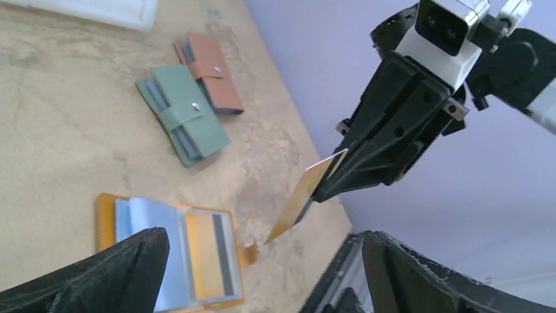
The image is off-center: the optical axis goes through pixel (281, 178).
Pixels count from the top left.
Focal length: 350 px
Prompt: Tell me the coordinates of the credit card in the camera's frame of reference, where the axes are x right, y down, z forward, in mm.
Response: 14, 18, 274

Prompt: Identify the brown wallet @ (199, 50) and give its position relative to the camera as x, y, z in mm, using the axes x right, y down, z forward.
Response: -104, -161, 442

